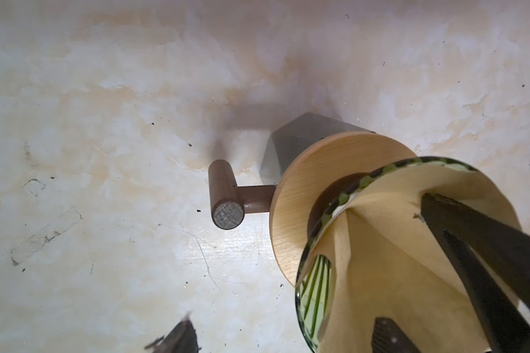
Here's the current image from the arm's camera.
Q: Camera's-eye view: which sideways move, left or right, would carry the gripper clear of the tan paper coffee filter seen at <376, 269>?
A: left
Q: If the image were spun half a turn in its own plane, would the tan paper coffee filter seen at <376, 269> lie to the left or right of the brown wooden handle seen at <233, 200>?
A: left
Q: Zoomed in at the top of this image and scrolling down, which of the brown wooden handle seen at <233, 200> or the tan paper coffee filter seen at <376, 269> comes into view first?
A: the brown wooden handle
